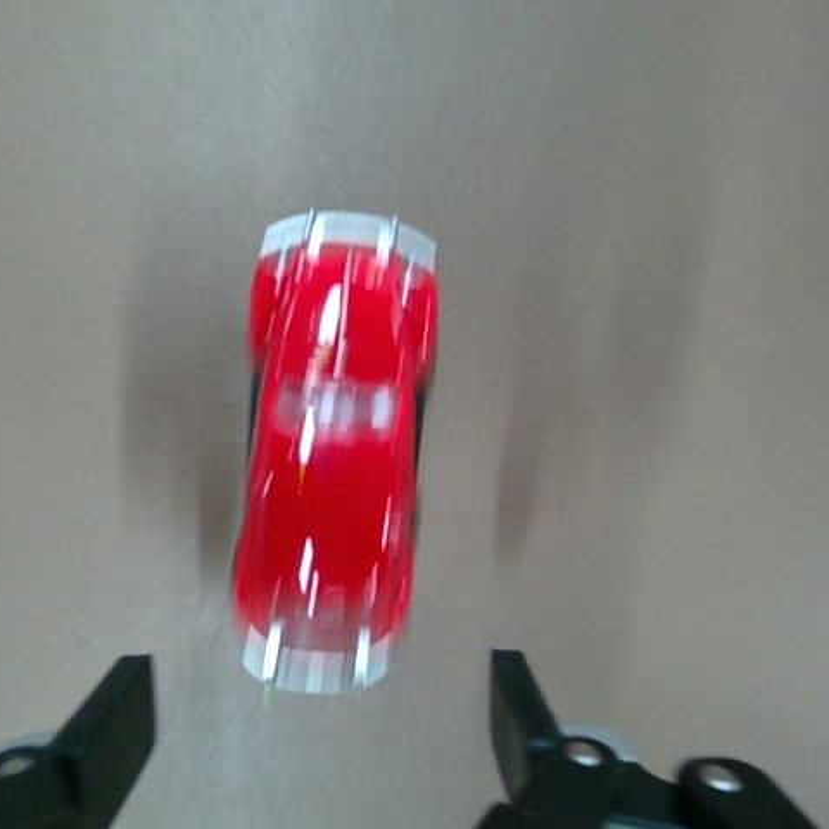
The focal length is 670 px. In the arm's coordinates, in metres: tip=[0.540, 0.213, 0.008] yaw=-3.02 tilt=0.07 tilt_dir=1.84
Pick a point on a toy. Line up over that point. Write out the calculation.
Toy: pixel (344, 294)
Spot straight below the gripper: (326, 651)
Offset right in the picture: about 0.008 m
Offset up in the picture: about 0.091 m
Picture right, in the arm's axes = (cos(yaw), sin(yaw)) = (cos(-3.02), sin(-3.02)) = (-0.993, -0.121)
Picture up, in the arm's axes = (-sin(yaw), cos(yaw)) = (0.121, -0.993)
Move = offset right * picture right + offset up * picture up = 0.008 * (-0.993, -0.121) + 0.091 * (0.121, -0.993) = (0.003, -0.091) m
Goal = tip + move = (0.540, 0.213) + (0.003, -0.091) = (0.543, 0.122) m
Distance to move = sqrt(0.003^2 + (-0.091)^2) = 0.091 m
Lined up to begin with (within 0.02 m)? 0.091 >= 0.02, so no
